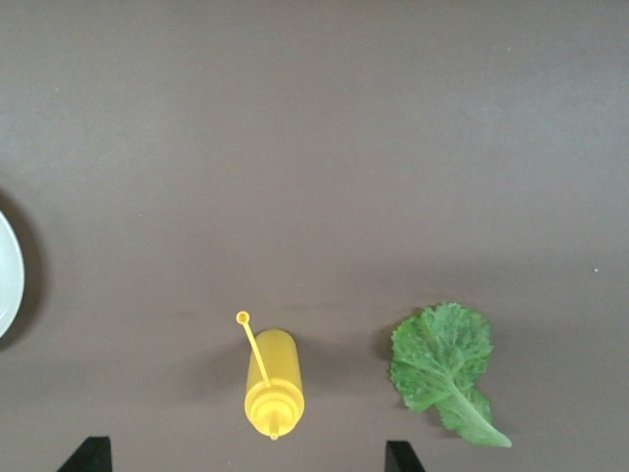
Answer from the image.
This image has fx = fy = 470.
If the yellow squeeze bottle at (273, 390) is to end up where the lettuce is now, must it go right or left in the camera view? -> right
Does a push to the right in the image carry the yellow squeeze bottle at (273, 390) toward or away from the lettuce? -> toward
